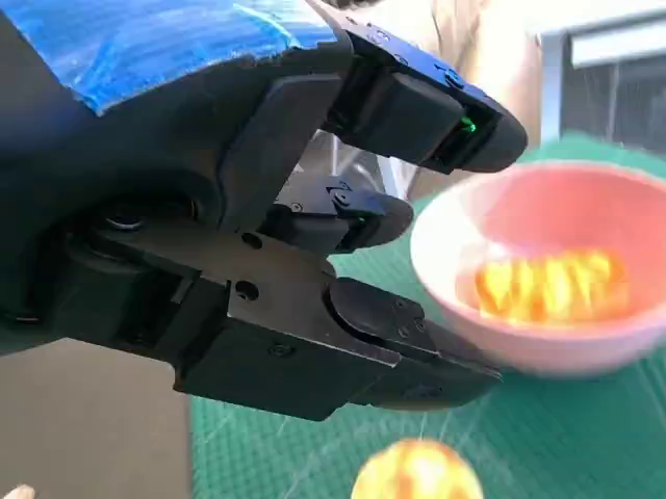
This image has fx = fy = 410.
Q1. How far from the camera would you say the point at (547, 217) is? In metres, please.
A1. Roughly 0.370 m.

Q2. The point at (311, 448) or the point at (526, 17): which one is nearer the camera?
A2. The point at (311, 448) is closer to the camera.

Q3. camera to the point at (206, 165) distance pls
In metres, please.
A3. Approximately 0.064 m.

